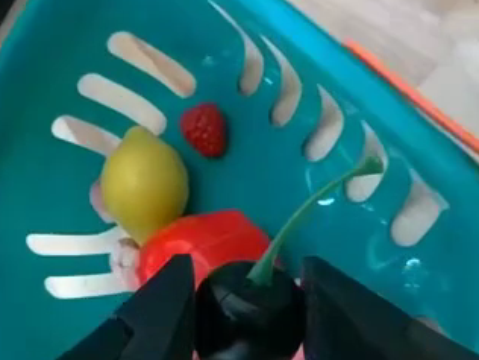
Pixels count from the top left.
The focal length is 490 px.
**If an ultrasonic sensor beside the lens pinged both, which echo would return last: the dark round toy cherry at 250,318 or the red fruit at 203,119?**
the red fruit

**If this image loads line by line from the bottom up, which of the red fruit at 203,119 or the dark round toy cherry at 250,318 appears on screen first?**
the dark round toy cherry

**A gripper starting at the camera moves straight at a fixed speed. Which of the red fruit at 203,119 or the dark round toy cherry at 250,318 takes less time to reach?**
the dark round toy cherry

